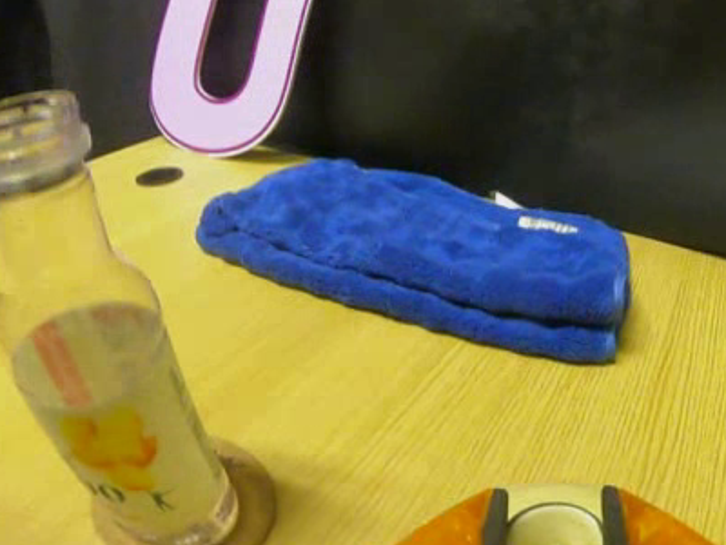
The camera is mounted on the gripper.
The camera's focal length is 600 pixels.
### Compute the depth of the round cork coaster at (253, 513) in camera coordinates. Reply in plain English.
The z-distance from the camera to the round cork coaster at (253, 513) is 249 mm.

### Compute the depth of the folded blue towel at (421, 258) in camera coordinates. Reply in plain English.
The z-distance from the camera to the folded blue towel at (421, 258) is 398 mm.

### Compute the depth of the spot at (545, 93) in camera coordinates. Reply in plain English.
The z-distance from the camera to the spot at (545, 93) is 499 mm.

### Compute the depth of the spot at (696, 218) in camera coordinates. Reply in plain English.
The z-distance from the camera to the spot at (696, 218) is 458 mm.

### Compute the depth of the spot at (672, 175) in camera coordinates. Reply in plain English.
The z-distance from the camera to the spot at (672, 175) is 455 mm.

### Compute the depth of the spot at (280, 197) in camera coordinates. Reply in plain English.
The z-distance from the camera to the spot at (280, 197) is 476 mm.

